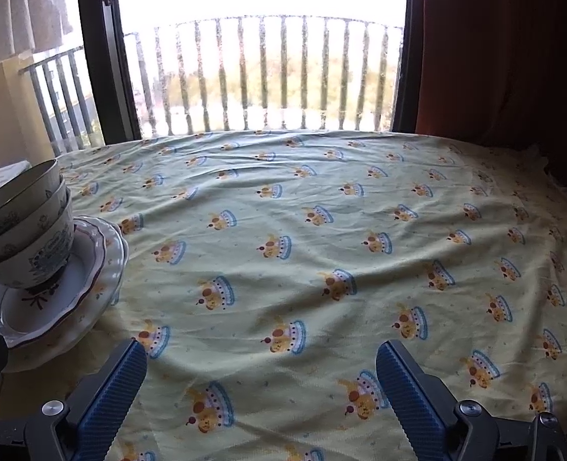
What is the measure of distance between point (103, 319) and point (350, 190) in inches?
13.80

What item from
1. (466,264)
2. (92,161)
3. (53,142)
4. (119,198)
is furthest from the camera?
(53,142)

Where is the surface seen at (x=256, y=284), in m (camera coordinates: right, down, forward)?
(-0.025, 0.051, 0.292)

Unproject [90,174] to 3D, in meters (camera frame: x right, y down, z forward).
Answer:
(-0.349, -0.111, 0.487)

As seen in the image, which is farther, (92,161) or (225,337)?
(92,161)

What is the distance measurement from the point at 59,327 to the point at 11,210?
10.0 centimetres

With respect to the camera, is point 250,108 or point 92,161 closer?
point 92,161

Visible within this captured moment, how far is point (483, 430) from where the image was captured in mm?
55

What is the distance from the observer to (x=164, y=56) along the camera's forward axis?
0.670 m

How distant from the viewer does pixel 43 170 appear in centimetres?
24.2

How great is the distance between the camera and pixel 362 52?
2.273ft

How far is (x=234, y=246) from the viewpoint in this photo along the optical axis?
0.336 meters

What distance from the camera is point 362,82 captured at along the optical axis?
2.427 feet

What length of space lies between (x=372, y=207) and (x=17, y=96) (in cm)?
267.7

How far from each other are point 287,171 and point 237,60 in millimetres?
430

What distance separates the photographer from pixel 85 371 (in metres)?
0.205

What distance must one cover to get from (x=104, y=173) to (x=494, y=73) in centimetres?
80.3

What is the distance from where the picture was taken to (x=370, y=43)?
677 mm

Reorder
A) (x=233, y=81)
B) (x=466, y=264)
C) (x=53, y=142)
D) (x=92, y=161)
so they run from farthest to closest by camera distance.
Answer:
1. (x=53, y=142)
2. (x=233, y=81)
3. (x=92, y=161)
4. (x=466, y=264)

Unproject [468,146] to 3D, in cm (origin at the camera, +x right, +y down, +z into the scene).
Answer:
(41.9, -19.7, 60.1)

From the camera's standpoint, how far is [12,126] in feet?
5.408

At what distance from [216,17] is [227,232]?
0.604m

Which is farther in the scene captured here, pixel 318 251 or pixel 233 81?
pixel 233 81
